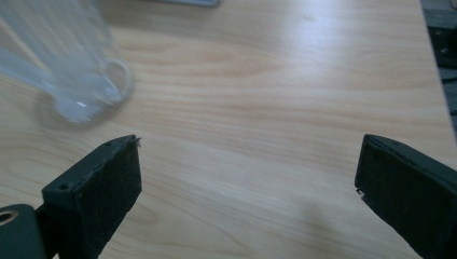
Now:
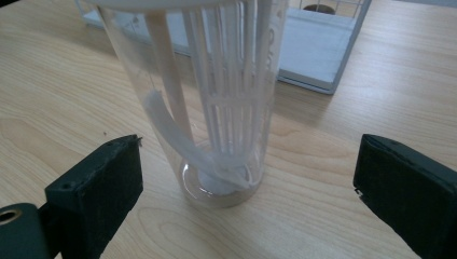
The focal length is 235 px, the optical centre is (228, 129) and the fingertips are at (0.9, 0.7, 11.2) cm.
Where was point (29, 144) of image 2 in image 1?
out of view
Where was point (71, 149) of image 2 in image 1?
out of view
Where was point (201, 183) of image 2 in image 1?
[59, 113]
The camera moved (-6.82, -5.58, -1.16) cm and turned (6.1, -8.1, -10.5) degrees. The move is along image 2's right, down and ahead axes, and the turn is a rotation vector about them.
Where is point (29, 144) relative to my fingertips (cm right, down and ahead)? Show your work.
In image 1: out of view, so can't triangulate
Depth by eye ≈ 23.0 cm
Right of the camera = (x − centre x) × depth / focal length = (29 − 228) × 23.0 / 235 = -19.5 cm
Down from the camera = (y − centre y) × depth / focal length = (144 − 129) × 23.0 / 235 = 1.5 cm
Offset = (right, down, depth) − fingertips = (-19.5, 1.5, 23.0) − (0.9, 0.7, 11.2) = (-20.4, 0.8, 11.8) cm
Between the fingers? no
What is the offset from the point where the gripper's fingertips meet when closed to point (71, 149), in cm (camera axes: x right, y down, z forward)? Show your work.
In image 1: out of view, so can't triangulate
Depth by eye ≈ 22.3 cm
Right of the camera = (x − centre x) × depth / focal length = (71 − 228) × 22.3 / 235 = -14.9 cm
Down from the camera = (y − centre y) × depth / focal length = (149 − 129) × 22.3 / 235 = 1.9 cm
Offset = (right, down, depth) − fingertips = (-14.9, 1.9, 22.3) − (0.9, 0.7, 11.2) = (-15.8, 1.2, 11.1) cm
Between the fingers? no
